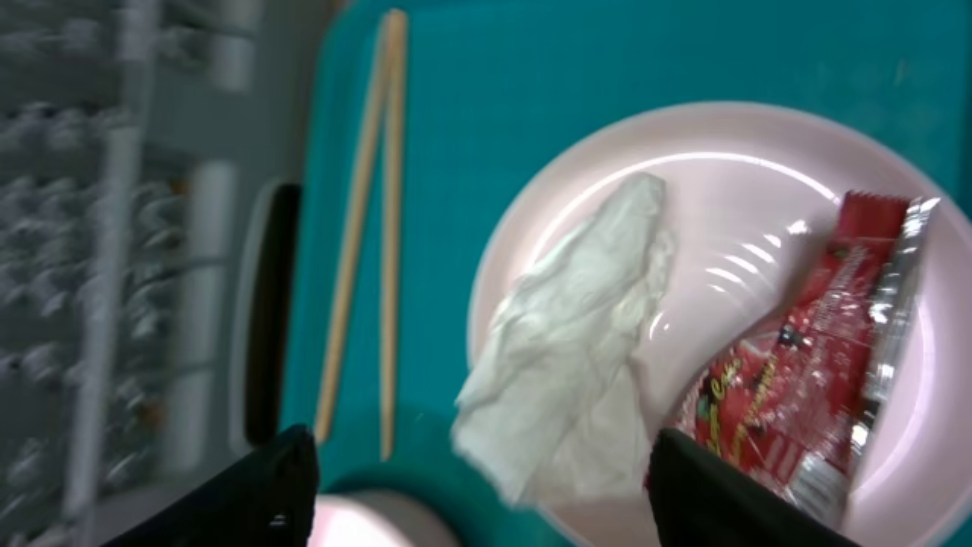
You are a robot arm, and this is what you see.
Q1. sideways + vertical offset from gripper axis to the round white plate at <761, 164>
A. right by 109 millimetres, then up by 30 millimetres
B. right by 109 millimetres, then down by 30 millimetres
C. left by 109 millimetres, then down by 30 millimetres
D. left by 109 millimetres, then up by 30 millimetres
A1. A

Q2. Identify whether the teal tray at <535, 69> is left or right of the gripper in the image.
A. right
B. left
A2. A

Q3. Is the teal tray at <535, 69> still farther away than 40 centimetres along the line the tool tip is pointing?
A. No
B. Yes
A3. A

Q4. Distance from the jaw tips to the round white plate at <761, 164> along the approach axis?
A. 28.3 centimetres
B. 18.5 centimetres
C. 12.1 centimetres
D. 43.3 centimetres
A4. C

